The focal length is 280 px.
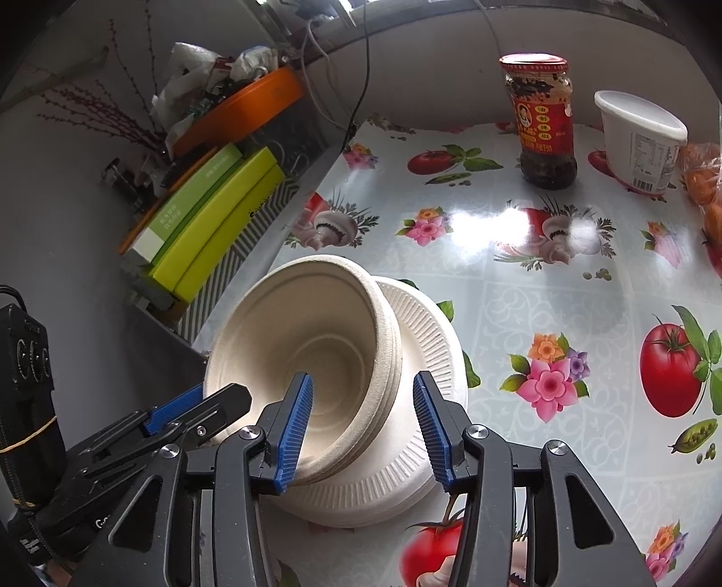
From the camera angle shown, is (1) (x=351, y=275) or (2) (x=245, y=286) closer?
(1) (x=351, y=275)

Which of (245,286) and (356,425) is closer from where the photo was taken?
(356,425)

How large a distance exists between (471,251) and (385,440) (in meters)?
0.165

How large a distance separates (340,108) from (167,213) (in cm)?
37.6

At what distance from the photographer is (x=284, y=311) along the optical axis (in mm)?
185

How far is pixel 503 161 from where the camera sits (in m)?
0.270

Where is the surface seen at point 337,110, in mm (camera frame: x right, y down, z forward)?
(-45, -392, 451)

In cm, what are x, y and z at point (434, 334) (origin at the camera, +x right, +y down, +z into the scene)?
(4.5, 1.6, 16.4)

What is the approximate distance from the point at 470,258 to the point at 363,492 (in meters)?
0.192

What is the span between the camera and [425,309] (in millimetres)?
174

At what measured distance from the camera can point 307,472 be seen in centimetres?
10.0

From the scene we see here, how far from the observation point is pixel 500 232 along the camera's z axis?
217mm

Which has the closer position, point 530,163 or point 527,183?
point 530,163

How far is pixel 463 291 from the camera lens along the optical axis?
0.203 metres

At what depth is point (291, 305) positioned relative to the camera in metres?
0.183

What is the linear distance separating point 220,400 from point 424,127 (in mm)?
501

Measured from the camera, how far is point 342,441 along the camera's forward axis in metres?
0.101

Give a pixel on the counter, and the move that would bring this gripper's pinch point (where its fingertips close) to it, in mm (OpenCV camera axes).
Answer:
[563,325], offset (137, -24, 22)
